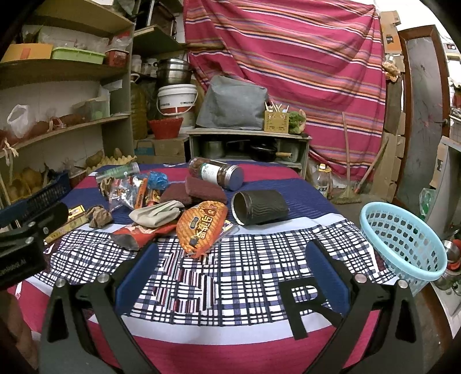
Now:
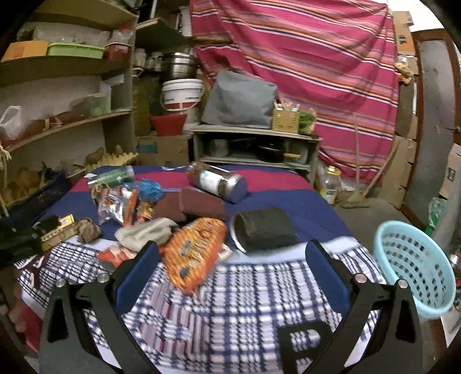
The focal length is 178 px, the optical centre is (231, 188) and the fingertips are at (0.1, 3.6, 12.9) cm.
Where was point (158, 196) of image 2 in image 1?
[164, 185]
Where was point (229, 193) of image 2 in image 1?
[228, 182]
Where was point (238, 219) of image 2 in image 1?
[238, 197]
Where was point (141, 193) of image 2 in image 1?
[149, 182]
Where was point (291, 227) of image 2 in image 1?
[285, 204]
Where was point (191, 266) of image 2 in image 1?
[200, 236]
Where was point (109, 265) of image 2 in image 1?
[124, 240]
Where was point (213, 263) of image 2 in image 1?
[218, 235]
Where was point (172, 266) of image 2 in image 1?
[183, 237]
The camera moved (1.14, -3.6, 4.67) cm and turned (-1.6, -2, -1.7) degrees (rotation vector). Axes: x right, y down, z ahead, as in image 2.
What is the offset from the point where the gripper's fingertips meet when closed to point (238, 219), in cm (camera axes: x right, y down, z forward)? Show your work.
Same point in image 1: (238, 197)
Lens distortion: small
Without the rotation = (238, 197) rotated by (1.6, 2, 1.7) degrees = (244, 192)
Parallax in y = 192 - 219 = -27 px
Pixels from centre = 192 - 188 = 4 px
Depth = (focal length · move down - pixels from centre · move ahead) / parallax = (178 · (-3.6) - 4 · 4.67) / (-27) = (-640.8 - 18.68) / (-27) = -659.48 / (-27) = 24.4 cm
Right of the camera = (x - centre x) · depth / focal length = (238 - 231) · 24.4 / 178 = 1.0 cm
Down from the camera = (y - centre y) · depth / focal length = (219 - 188) · 24.4 / 178 = 4.2 cm
From the fingertips = (right, down, depth) - fingertips = (1.0, 4.2, 24.4) - (0.1, 3.6, 12.9) = (0.9, 0.6, 11.5) cm
Between the fingers? no
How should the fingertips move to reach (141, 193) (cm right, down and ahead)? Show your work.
Same point in image 1: (149, 182)
Lens distortion: too large to triangulate
Estimated depth ≈ 29.6 cm
Right of the camera ≈ -16.5 cm
Down from the camera ≈ 0.9 cm
From the fingertips = (right, down, depth) - fingertips = (-16.5, 0.9, 29.6) - (0.1, 3.6, 12.9) = (-16.6, -2.7, 16.7) cm
Between the fingers? no
